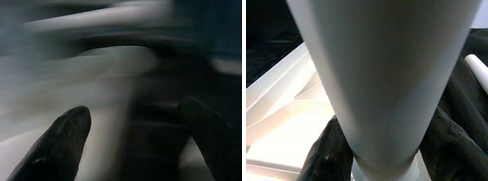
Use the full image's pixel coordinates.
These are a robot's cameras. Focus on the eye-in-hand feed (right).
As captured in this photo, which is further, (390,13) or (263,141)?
(263,141)

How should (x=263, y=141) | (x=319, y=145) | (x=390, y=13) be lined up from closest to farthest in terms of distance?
(x=390, y=13) < (x=319, y=145) < (x=263, y=141)

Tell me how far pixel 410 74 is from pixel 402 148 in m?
0.031

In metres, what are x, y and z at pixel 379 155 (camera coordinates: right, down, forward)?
(0.005, 0.027, 0.061)

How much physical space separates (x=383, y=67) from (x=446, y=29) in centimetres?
1.9

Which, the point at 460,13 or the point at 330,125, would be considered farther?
the point at 330,125

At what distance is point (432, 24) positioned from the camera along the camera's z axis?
0.038m

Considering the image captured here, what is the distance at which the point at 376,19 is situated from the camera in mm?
37

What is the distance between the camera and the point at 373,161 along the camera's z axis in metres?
0.064

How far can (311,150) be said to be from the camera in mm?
61

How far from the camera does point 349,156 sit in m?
0.065

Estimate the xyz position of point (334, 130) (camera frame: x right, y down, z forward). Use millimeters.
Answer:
(-14, 18, 65)

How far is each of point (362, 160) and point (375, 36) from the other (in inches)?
2.12

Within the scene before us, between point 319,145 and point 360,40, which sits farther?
point 319,145

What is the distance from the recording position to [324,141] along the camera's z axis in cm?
6.1

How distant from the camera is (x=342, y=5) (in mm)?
36

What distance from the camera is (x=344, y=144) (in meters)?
0.063

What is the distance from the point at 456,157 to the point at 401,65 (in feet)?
0.136

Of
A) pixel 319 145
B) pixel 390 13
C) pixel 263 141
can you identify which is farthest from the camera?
pixel 263 141

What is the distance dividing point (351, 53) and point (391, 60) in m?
0.011

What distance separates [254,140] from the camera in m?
0.228

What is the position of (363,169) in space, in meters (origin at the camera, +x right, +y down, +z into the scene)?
(-0.002, 0.040, 0.075)

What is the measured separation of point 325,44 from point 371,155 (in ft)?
0.150
